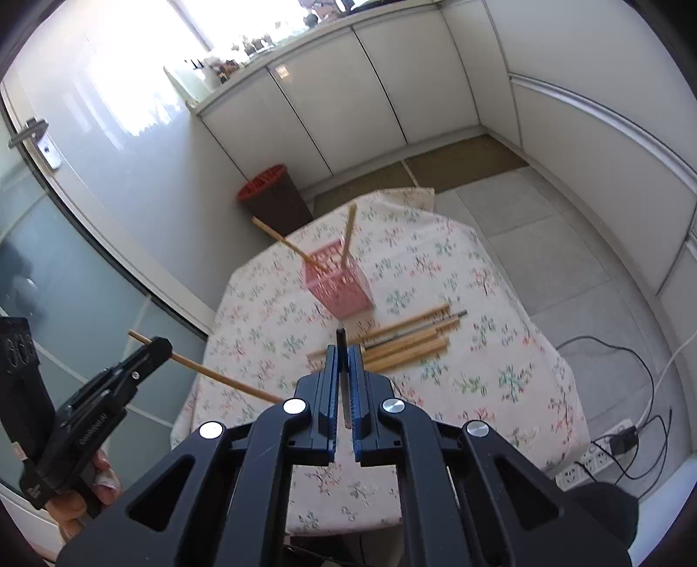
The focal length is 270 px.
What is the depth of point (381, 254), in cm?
50.8
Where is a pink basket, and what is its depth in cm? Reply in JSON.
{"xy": [340, 290], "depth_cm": 40.4}
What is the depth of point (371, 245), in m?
0.538
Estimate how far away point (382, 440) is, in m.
0.067
